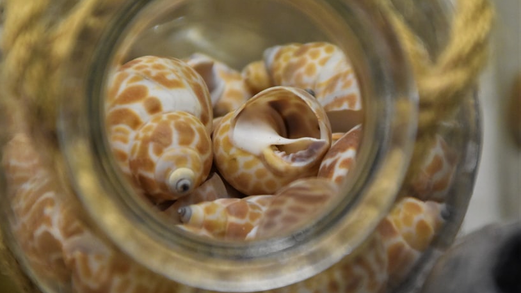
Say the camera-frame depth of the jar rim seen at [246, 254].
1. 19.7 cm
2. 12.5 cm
1.
